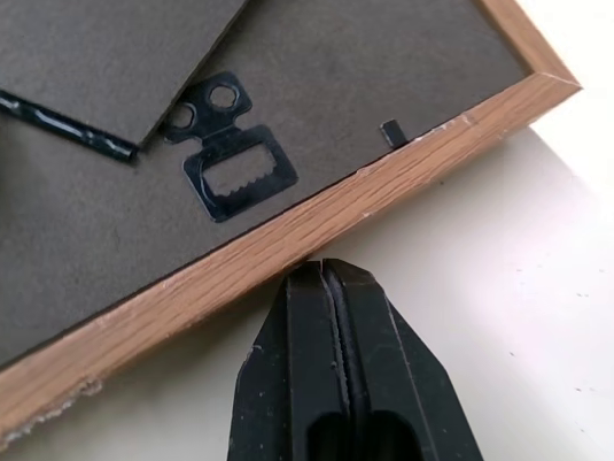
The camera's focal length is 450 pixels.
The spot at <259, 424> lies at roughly 6 centimetres from the camera.
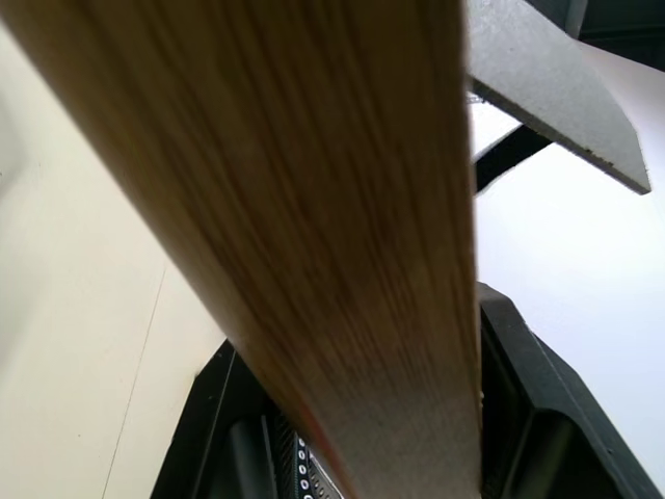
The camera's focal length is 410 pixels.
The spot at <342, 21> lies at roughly 4 centimetres from the camera.
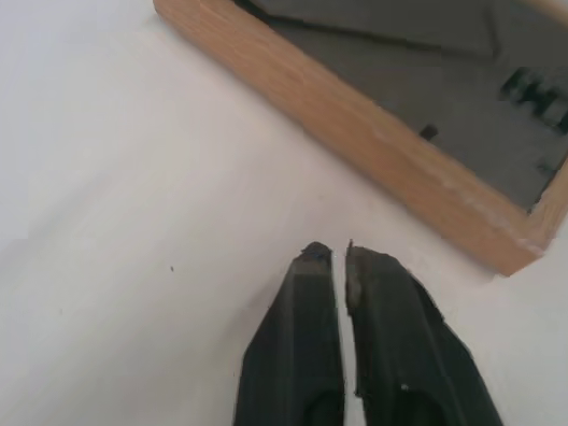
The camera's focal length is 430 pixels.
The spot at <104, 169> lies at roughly 13 centimetres from the camera.
